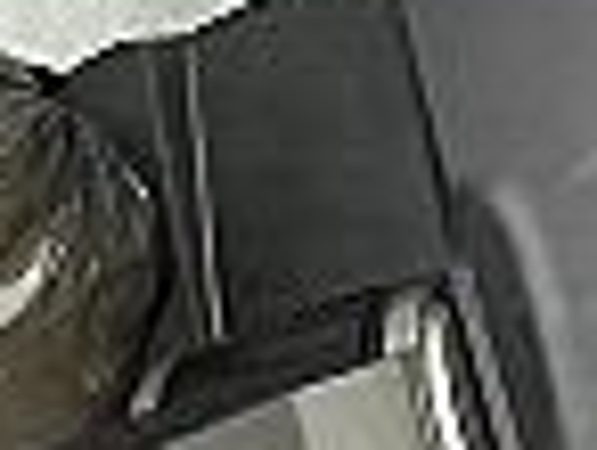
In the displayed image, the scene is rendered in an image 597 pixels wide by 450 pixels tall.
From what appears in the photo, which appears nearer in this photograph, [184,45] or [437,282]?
[437,282]

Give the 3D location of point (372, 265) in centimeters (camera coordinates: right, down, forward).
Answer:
(4.5, 2.5, 44.5)

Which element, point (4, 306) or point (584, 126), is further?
point (584, 126)

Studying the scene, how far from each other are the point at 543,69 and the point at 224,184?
222 mm

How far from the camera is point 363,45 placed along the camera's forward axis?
46.2cm

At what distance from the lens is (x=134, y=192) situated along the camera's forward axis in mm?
423

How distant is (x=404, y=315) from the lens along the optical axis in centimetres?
34.3

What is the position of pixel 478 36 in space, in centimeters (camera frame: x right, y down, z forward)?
(10.4, -10.8, 42.2)

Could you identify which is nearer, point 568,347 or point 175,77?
point 568,347

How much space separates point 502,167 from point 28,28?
2.168ft

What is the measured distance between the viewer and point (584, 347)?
37.0 centimetres

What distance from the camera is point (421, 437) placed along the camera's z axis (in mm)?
329

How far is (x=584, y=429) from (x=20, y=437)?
0.272 metres

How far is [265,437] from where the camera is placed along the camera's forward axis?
24.2 centimetres

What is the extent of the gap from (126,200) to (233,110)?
0.448ft

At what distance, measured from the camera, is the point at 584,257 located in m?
0.377

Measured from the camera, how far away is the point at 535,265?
38.7 cm
